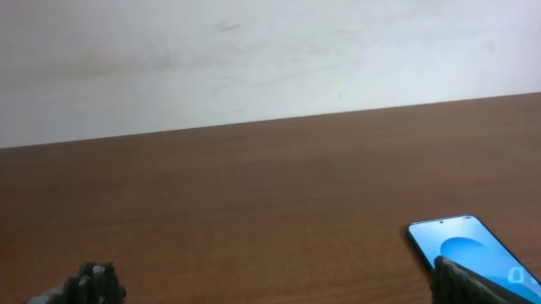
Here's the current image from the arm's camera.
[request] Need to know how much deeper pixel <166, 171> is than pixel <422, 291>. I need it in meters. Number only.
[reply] 0.221
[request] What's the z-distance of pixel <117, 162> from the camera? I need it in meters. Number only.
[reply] 0.538
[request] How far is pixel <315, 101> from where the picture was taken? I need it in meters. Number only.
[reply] 0.607
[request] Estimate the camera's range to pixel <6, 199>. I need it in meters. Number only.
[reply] 0.472
